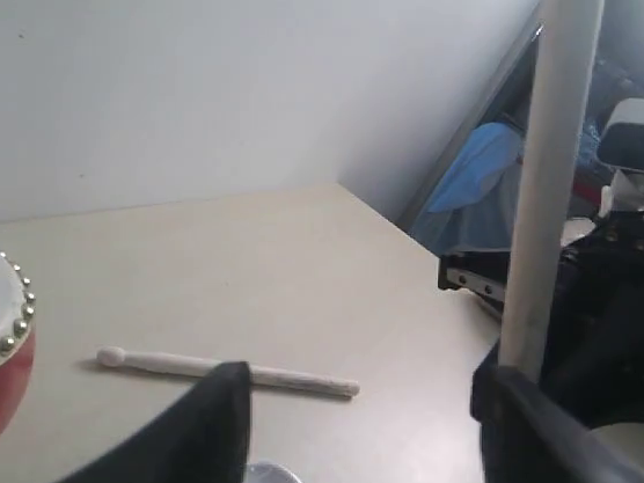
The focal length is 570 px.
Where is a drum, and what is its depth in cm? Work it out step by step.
Pixel: (20, 359)
Endpoints: (17, 264), (17, 408)
Apparent size = 408 - 264 = 144 px
Real size ≈ 7.5 cm
Depth = focal length × real size / apparent size = 570 × 7.5 / 144 = 29.7 cm
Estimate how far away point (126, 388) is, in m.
0.409
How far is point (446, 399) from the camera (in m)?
0.617
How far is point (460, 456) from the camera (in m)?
0.543
